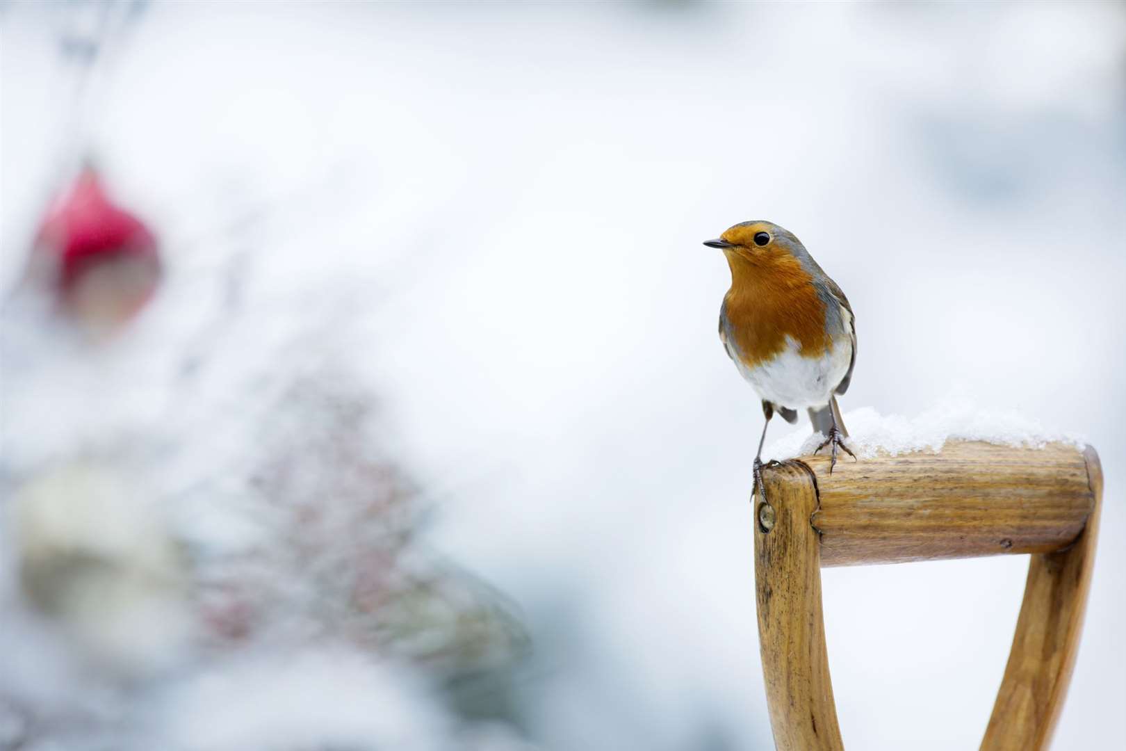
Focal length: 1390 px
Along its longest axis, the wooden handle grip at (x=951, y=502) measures 101 mm.
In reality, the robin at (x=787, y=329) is 48 mm wide.
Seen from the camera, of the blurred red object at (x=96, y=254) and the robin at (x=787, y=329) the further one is the blurred red object.
